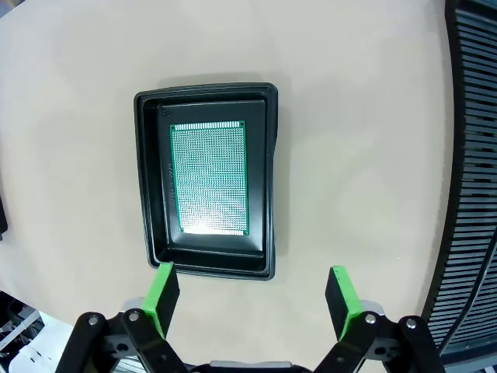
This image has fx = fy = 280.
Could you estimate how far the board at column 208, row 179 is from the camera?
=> about 288 mm
